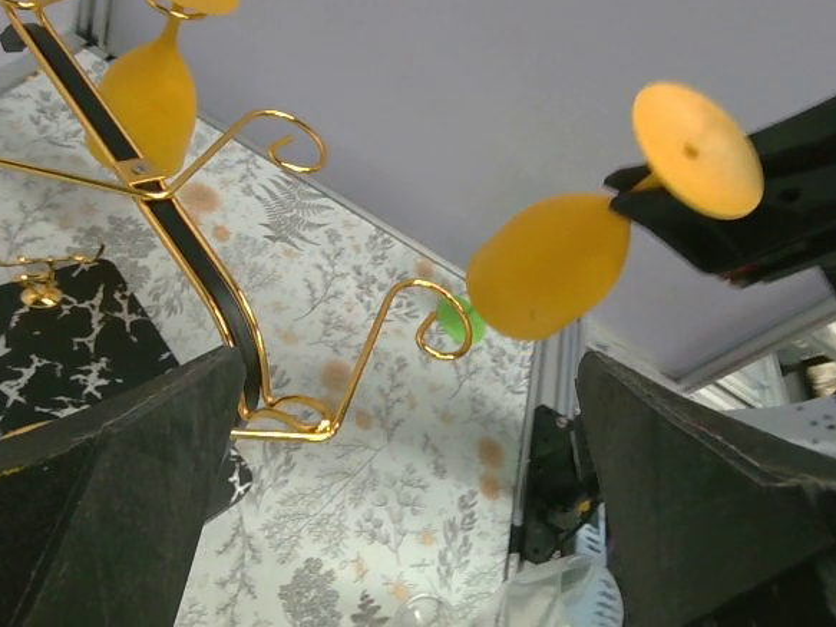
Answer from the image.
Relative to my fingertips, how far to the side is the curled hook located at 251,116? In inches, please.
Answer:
Left by 4 in.
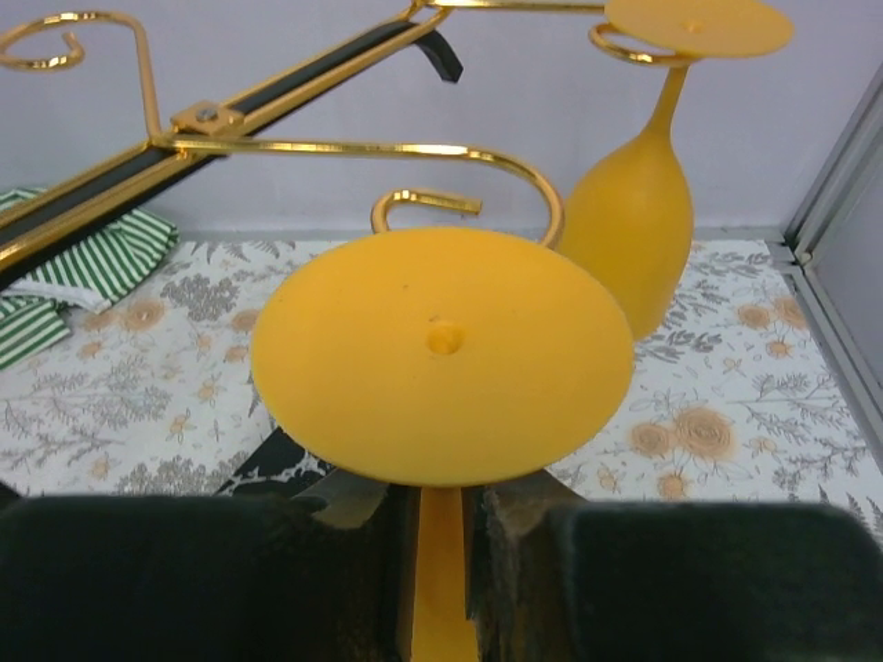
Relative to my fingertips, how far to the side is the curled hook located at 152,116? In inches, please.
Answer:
Left by 4 in.
